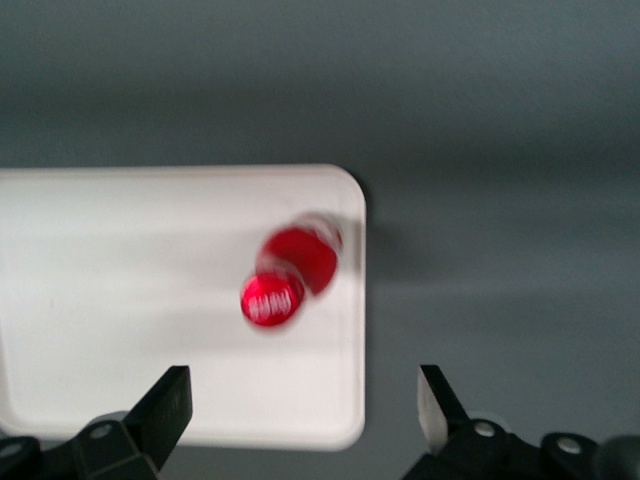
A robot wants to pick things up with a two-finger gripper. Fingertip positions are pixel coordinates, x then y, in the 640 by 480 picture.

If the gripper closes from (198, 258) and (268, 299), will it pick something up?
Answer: No

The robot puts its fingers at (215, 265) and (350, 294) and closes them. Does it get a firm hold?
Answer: Yes

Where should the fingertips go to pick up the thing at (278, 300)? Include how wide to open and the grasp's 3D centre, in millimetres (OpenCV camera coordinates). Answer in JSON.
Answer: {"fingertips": [[243, 253], [327, 301]], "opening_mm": 50, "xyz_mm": [-20, 19, 200]}

